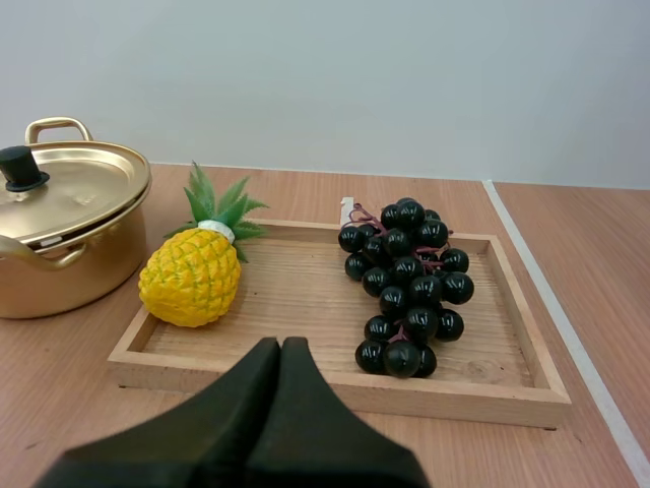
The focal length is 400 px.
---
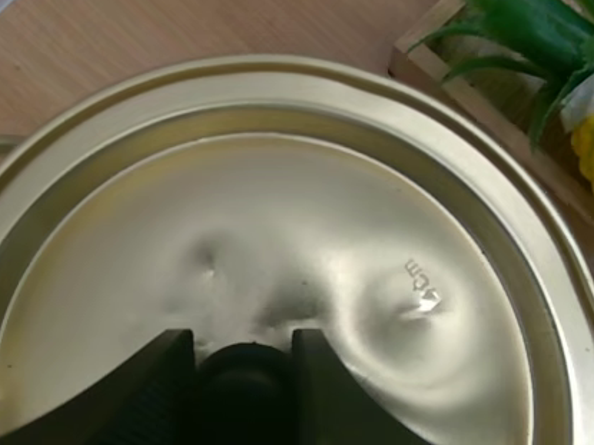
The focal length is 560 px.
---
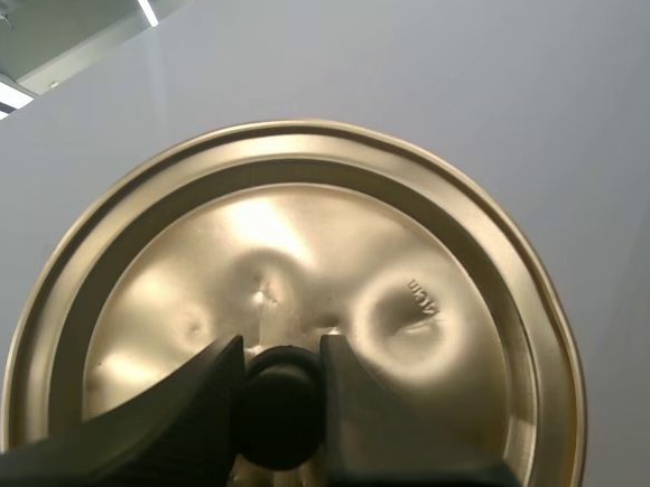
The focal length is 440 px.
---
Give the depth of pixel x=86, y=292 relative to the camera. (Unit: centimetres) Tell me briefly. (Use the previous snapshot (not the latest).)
14.7 centimeters.

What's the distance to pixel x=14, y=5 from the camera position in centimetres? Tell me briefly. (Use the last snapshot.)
129.8 centimeters.

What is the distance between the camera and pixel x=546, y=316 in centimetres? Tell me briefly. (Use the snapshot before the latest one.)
Pixel x=546, y=316 sits about 13.4 centimeters away.

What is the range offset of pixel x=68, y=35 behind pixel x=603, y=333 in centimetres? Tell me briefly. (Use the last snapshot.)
Roughly 86.2 centimeters.

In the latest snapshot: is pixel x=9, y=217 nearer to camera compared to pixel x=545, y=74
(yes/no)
yes

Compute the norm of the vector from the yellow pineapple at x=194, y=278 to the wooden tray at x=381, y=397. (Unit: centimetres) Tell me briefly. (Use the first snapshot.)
About 12.9 centimeters.

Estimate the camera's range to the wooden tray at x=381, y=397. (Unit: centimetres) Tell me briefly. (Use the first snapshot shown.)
The depth is 22.2 centimeters.

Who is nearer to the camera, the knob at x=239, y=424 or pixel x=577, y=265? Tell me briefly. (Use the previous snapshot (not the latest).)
The knob at x=239, y=424, it seems.

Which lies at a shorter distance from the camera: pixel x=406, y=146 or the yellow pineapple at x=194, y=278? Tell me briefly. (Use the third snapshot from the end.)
Looks like the yellow pineapple at x=194, y=278.

